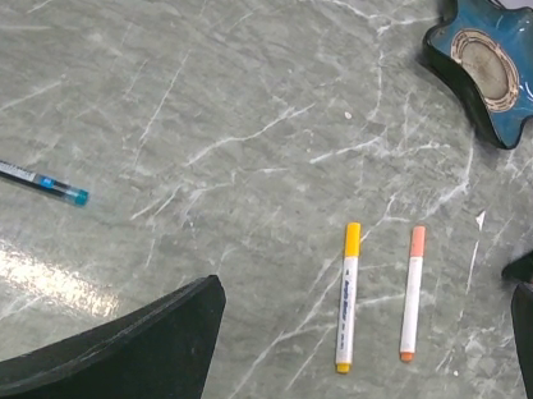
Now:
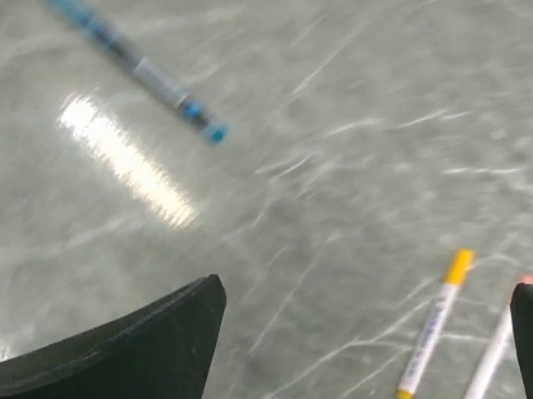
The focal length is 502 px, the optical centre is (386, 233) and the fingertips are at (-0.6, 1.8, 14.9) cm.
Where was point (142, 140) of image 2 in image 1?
[5, 229]
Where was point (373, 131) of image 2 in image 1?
[231, 146]
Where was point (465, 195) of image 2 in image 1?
[338, 175]
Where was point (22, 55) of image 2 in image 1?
out of view
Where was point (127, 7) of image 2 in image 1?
out of view
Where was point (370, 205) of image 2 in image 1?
[251, 212]
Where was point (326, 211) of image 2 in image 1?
[212, 231]
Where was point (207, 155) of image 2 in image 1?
[78, 217]
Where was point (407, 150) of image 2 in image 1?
[269, 154]
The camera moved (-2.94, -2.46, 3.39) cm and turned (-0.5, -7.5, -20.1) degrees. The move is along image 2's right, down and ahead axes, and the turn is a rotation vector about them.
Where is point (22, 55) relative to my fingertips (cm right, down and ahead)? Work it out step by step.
Same point in image 1: out of view, so can't triangulate
Estimated depth ~ 25.9 cm
Right of the camera ~ -19.1 cm
Down from the camera ~ -9.3 cm
Offset = (right, down, depth) - fingertips = (-19.1, -9.3, 25.9) - (-0.6, 1.8, 14.9) = (-18.5, -11.1, 11.0) cm
Would closing now pinch that exact spot? no
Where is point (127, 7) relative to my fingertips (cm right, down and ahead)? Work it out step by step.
Same point in image 1: out of view, so can't triangulate
Estimated depth ~ 28.5 cm
Right of the camera ~ -14.9 cm
Down from the camera ~ -13.0 cm
Offset = (right, down, depth) - fingertips = (-14.9, -13.0, 28.5) - (-0.6, 1.8, 14.9) = (-14.3, -14.8, 13.6) cm
Would closing now pinch that exact spot? no
